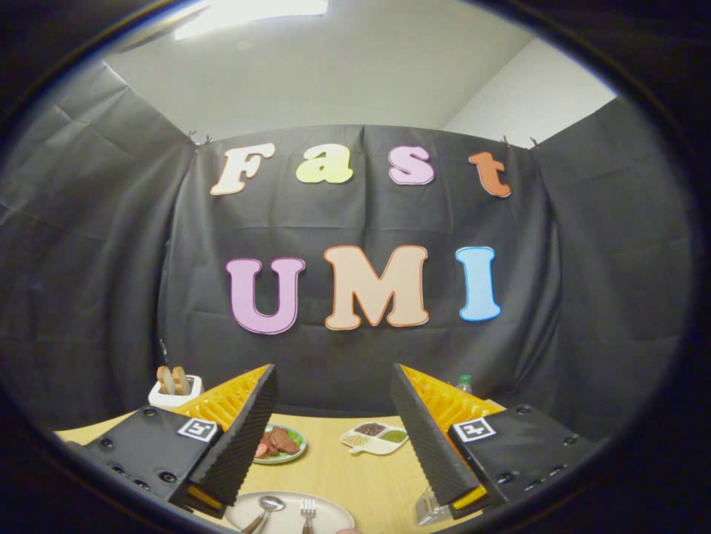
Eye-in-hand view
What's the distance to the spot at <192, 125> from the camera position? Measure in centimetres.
146.0 cm

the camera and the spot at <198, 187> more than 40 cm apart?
Yes

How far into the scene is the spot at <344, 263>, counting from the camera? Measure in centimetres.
81.1 cm

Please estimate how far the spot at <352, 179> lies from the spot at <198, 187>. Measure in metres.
0.703 m

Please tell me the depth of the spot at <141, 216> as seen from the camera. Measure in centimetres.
71.3 cm

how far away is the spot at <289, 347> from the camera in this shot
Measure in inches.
29.6 in

